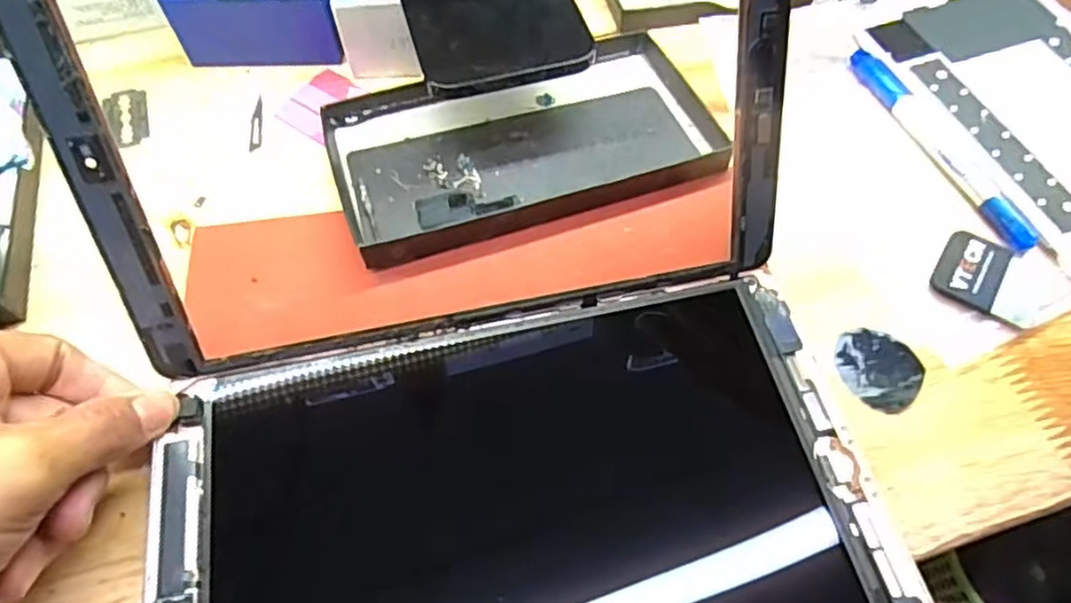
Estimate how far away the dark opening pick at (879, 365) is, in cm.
28.2
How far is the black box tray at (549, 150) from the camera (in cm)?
32.9
